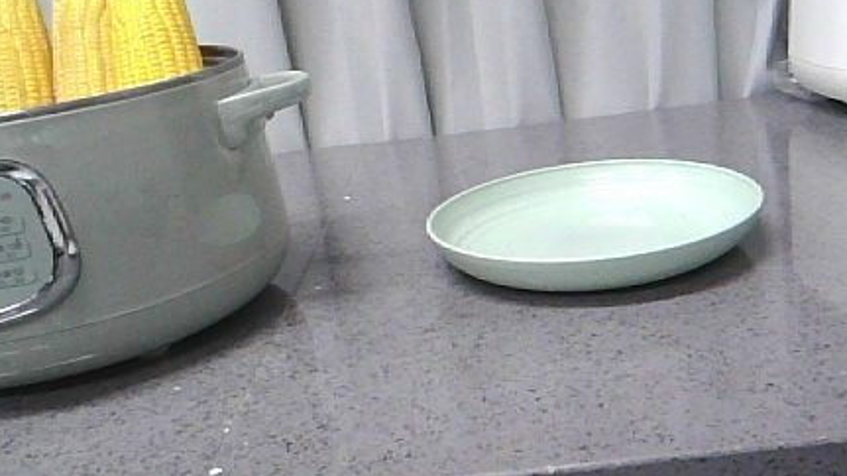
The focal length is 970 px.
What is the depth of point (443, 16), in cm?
94.3
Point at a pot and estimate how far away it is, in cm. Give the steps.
Pixel: (73, 237)
Edges: (64, 103), (130, 356)
Size in the image = sqrt((130 - 64)^2 + (356 - 103)^2) = 261 px
True size ≈ 12.3 cm
Depth = focal length * true size / size in the image = 970 * 12.3 / 261 = 45.7 cm
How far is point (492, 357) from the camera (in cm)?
46.7
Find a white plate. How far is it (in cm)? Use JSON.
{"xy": [610, 223], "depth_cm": 61.5}
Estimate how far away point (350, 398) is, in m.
0.44
